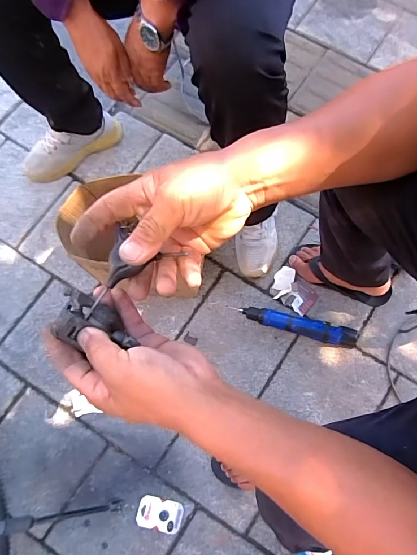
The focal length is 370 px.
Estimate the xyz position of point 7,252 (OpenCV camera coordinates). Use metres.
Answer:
(-0.513, -0.054, 1.084)

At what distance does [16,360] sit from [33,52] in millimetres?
670

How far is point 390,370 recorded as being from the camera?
81.2cm

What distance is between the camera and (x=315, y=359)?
852mm

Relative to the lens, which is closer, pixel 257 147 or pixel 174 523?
pixel 257 147

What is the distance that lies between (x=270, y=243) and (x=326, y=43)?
2.300 ft

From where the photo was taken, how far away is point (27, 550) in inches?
31.56

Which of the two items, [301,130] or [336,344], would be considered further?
[336,344]

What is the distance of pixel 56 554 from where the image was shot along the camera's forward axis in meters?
0.80

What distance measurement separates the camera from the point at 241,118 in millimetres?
622

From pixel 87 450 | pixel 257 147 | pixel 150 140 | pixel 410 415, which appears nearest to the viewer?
pixel 257 147

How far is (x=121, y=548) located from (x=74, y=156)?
3.213ft

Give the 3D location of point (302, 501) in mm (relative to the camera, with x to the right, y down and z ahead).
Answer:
(75, 180, 270)

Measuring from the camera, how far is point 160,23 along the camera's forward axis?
0.69m

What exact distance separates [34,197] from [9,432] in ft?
2.04

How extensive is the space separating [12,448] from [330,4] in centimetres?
152.2

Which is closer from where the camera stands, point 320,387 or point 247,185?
point 247,185

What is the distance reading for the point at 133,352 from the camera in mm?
320

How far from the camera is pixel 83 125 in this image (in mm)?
1068

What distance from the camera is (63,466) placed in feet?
2.84

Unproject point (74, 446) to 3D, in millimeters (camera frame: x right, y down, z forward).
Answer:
(-303, 398, 876)

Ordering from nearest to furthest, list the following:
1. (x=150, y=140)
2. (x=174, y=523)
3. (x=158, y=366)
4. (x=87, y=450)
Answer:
(x=158, y=366) < (x=174, y=523) < (x=87, y=450) < (x=150, y=140)

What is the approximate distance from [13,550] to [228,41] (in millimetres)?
1036
